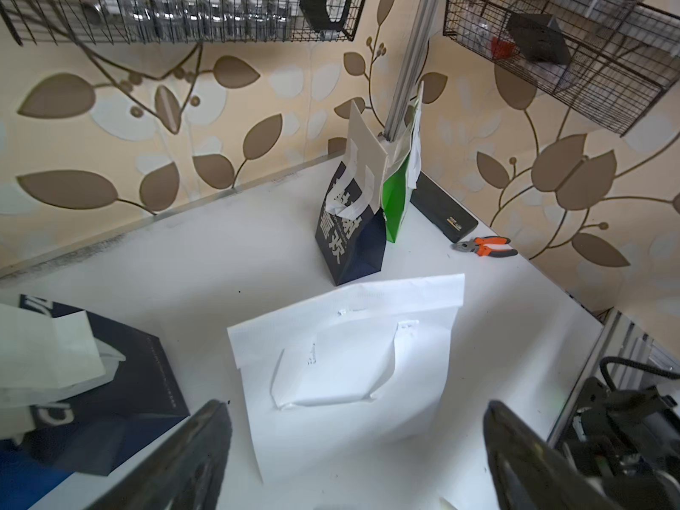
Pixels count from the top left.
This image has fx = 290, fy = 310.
[INFO] point-to-point distance the green bag near (398,207)–the navy bag near (351,238) (centimetres): 16.2
[INFO] the green bag near (398,207) rearward offset from the flat white bag near (347,353) (centimetres): 27.2
[INFO] pixel (672,177) depth (centimetres): 46.7
[INFO] estimated depth of the navy bag near (351,238) (centimetres): 44.9
